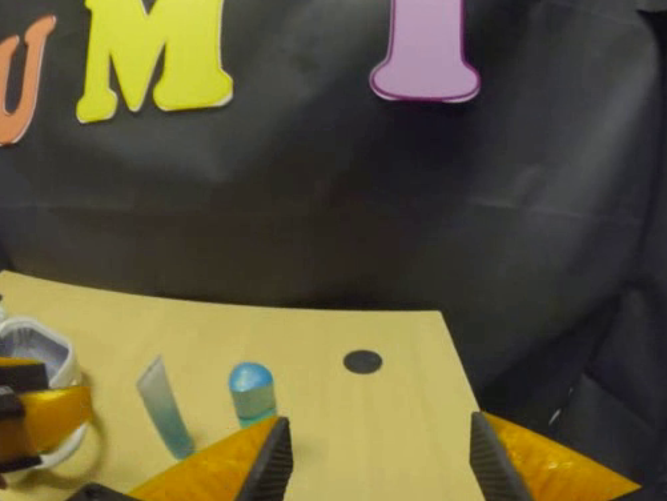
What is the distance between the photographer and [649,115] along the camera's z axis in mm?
596

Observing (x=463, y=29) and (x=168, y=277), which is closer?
(x=463, y=29)

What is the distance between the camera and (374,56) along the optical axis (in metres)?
0.60

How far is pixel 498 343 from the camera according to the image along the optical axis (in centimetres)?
79.4

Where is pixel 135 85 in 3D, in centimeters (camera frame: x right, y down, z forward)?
(-34.4, -32.0, 64.9)

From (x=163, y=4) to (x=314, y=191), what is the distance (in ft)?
1.51

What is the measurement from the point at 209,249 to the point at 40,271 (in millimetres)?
437

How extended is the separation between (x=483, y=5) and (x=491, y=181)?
33.0 cm

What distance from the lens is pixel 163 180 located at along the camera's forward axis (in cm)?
70.9

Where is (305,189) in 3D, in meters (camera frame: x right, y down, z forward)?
(-0.045, -0.112, 0.699)

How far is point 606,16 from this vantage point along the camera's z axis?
541 mm

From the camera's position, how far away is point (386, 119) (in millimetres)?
642

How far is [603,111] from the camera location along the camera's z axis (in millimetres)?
609

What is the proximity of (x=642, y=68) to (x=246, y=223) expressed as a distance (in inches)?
30.05

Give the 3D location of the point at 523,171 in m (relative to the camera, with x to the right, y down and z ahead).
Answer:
(0.309, -0.152, 0.661)

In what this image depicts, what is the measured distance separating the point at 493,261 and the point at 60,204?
0.83 metres

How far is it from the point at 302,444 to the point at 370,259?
383 mm

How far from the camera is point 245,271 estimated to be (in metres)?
0.77

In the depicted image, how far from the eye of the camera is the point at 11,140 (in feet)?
2.31
